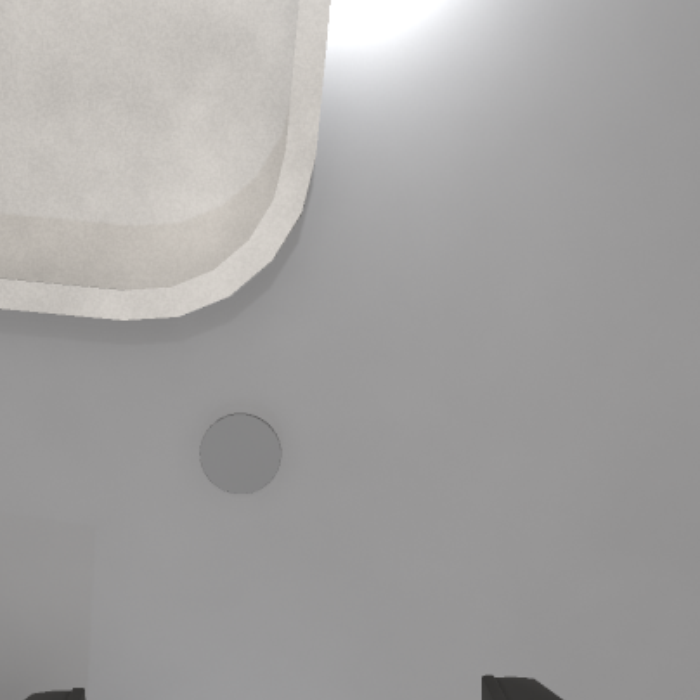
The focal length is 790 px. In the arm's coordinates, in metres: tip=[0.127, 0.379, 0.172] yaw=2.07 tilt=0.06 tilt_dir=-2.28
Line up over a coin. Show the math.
Coin: at (239, 453)
Going straight down, the gripper lands at: (288, 515)
Error right in the image ~ -0.013 m
Error up in the image ~ 0.018 m
Image right, in the arm's axes = (cos(yaw), sin(yaw)) = (cos(2.07), sin(2.07)) = (-0.479, 0.878)
Image up, in the arm's axes = (-sin(yaw), cos(yaw)) = (-0.878, -0.479)
Move = error right * image right + error up * image up = -0.013 * (-0.479, 0.878) + 0.018 * (-0.878, -0.479) = (-0.010, -0.020) m
Target = tip + move = (0.127, 0.379) + (-0.010, -0.020) = (0.117, 0.359) m
Distance to move = sqrt((-0.010)**2 + (-0.020)**2) = 0.022 m
Already lined up (within 0.02 m)? 0.022 >= 0.02, so no
